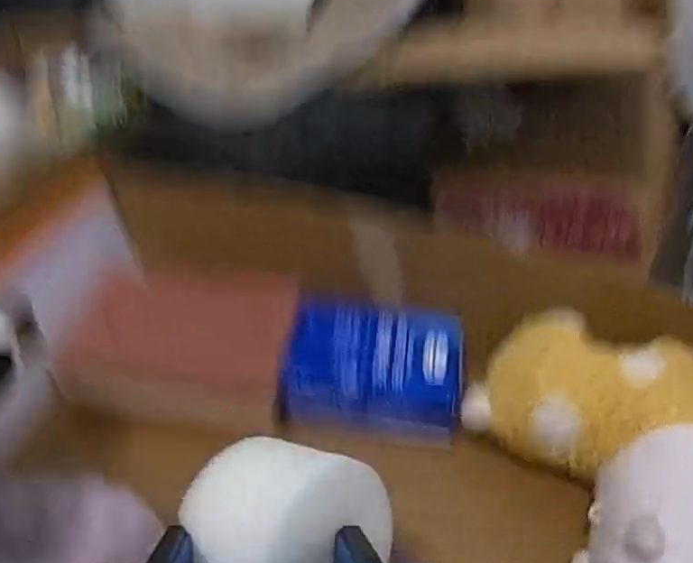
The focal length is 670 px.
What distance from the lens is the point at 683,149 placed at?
0.43 metres

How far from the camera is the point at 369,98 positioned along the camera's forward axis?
35.8cm

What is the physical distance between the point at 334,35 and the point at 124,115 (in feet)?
0.50

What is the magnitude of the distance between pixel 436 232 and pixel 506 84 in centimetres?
20.1

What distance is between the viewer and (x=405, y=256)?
304 millimetres

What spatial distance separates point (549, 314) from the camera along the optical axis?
0.952ft

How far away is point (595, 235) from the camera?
1.424 ft

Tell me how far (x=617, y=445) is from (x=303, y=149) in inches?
8.36

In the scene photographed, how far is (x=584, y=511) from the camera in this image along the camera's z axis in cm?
25.3

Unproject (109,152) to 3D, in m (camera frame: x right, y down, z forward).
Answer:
(-0.152, -0.088, 0.418)

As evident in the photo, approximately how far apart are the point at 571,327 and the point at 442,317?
0.210 feet

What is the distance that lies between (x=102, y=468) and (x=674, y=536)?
0.22 metres

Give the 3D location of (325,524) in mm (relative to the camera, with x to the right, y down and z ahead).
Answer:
(-4, 50, 134)

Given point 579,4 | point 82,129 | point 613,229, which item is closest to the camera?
point 82,129

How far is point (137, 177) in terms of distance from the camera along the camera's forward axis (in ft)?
1.08

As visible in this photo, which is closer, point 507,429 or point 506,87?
point 507,429

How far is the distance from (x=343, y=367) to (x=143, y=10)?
0.37 m

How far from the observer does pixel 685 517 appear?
0.19 metres

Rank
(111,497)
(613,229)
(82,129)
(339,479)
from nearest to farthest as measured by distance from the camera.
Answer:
(339,479) → (111,497) → (82,129) → (613,229)

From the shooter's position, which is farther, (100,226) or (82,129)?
(82,129)

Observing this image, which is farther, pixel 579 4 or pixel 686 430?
pixel 579 4

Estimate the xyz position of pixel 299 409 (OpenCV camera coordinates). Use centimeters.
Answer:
(-2.0, 5.3, 27.8)

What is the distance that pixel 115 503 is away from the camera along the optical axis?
202 mm
